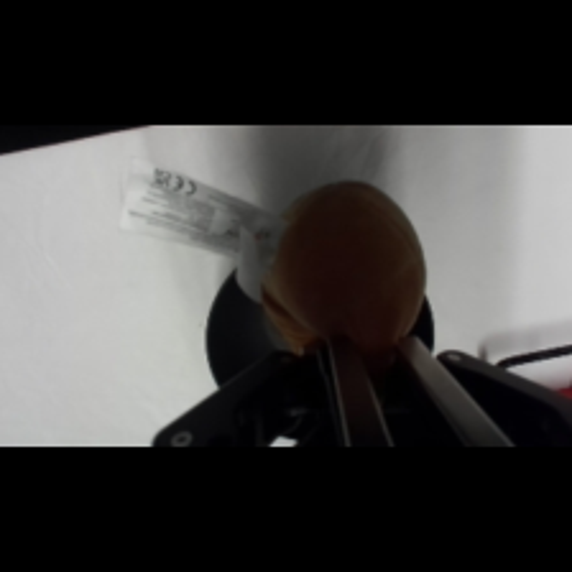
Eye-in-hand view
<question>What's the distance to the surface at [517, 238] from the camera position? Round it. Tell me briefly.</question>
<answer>The distance from the camera to the surface at [517, 238] is 0.27 metres.</answer>
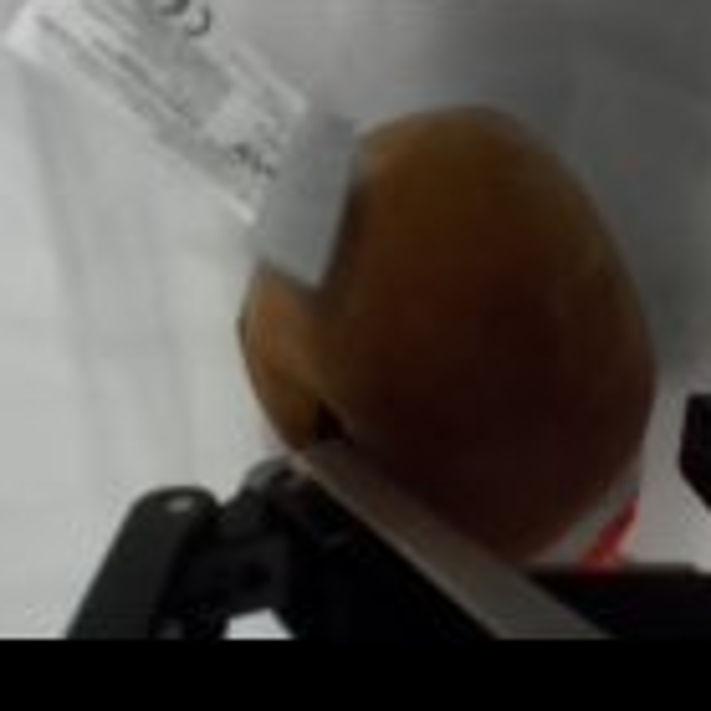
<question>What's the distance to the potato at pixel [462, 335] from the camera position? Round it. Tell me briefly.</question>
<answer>The distance from the camera to the potato at pixel [462, 335] is 0.12 metres.</answer>
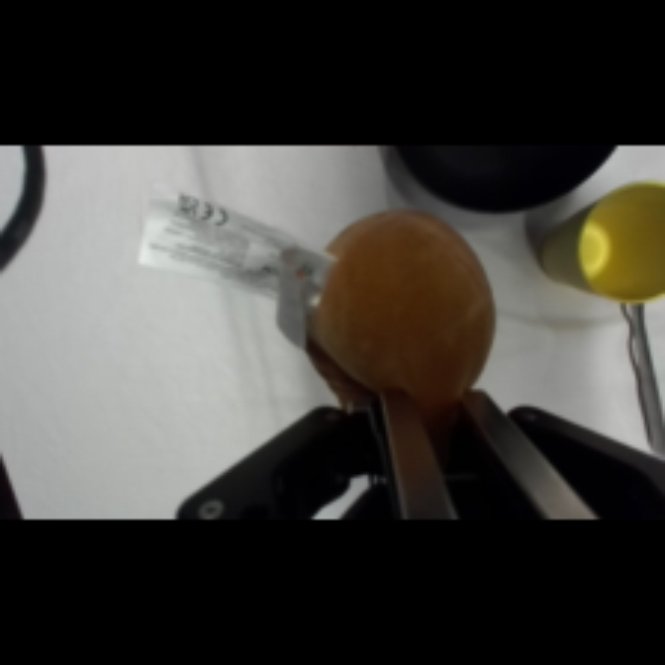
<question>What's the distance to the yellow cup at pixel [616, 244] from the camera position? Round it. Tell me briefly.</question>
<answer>The distance from the camera to the yellow cup at pixel [616, 244] is 0.30 metres.</answer>
